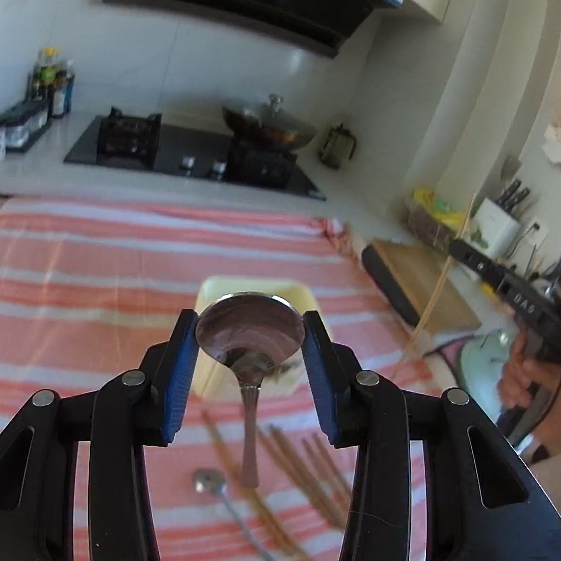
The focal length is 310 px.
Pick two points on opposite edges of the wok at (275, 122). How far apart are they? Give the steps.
Actual span ≈ 29.7 cm
Edges: (222, 104), (314, 136)
Span in the image = √((314 - 222)² + (136 - 104)²) = 97 px
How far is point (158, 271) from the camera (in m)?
0.551
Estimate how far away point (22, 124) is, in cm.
61.6
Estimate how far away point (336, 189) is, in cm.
105.4
